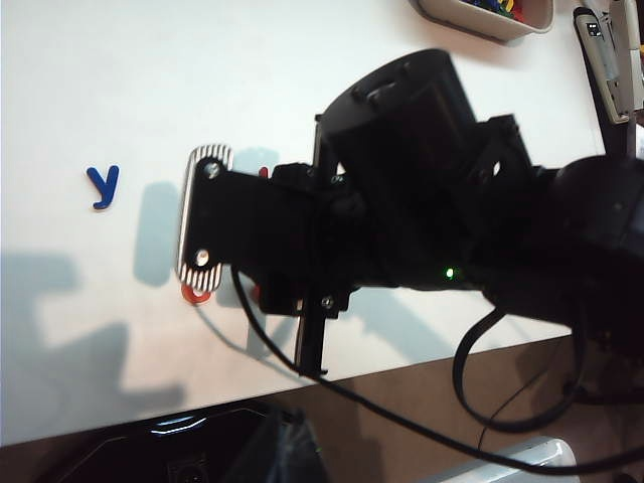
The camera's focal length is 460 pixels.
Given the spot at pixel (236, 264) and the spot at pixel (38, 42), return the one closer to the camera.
The spot at pixel (236, 264).
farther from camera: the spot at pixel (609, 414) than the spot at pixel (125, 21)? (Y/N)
Y.
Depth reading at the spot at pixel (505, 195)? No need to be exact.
188 millimeters.
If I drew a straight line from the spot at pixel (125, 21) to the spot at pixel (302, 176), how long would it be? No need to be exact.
234 millimeters.
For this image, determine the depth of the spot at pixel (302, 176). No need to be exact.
280 millimeters.
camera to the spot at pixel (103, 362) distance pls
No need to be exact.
334 millimeters.
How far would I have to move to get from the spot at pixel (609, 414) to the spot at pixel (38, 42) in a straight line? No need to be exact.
1967 millimeters.
